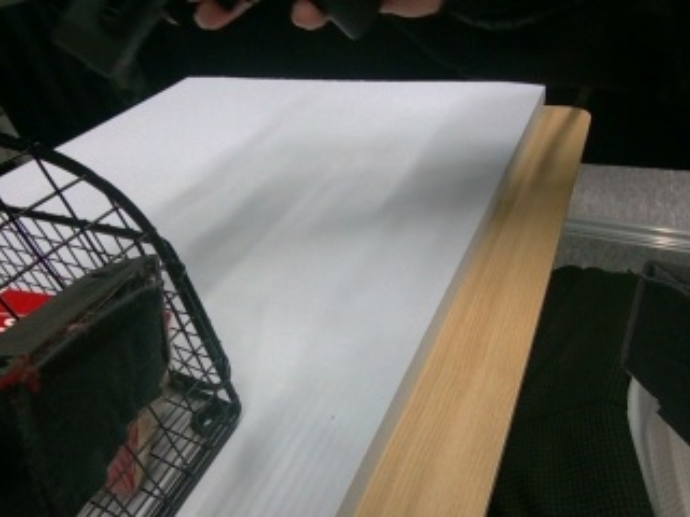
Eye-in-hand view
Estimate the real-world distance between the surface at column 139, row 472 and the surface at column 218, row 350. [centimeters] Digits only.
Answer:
6.3
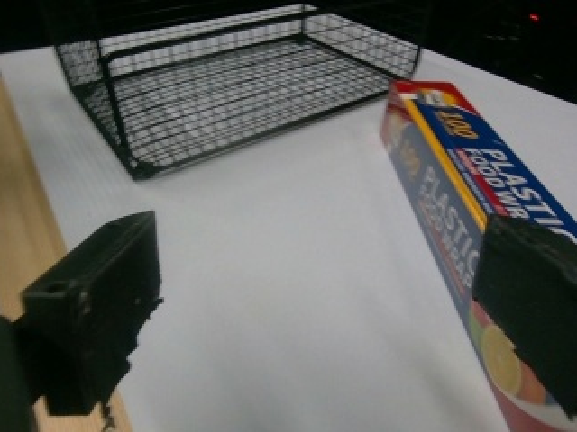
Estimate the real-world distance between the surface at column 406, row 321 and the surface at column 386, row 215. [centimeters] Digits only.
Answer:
8.9
